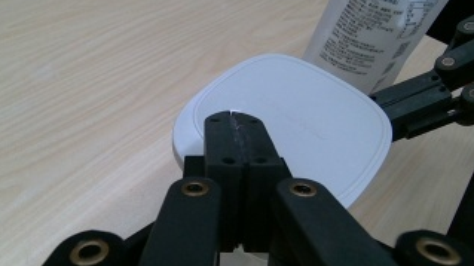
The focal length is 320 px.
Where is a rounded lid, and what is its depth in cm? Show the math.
Position in the image: (296, 122)
Edge pixels: (191, 100), (388, 149)
Apparent size = sqrt((388 - 191)**2 + (149 - 100)**2) = 203 px
Real size ~ 7.4 cm
Depth = focal length * real size / apparent size = 320 * 7.4 / 203 = 11.7 cm
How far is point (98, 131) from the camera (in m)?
0.27
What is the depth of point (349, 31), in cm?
25.0
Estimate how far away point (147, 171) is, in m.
0.25
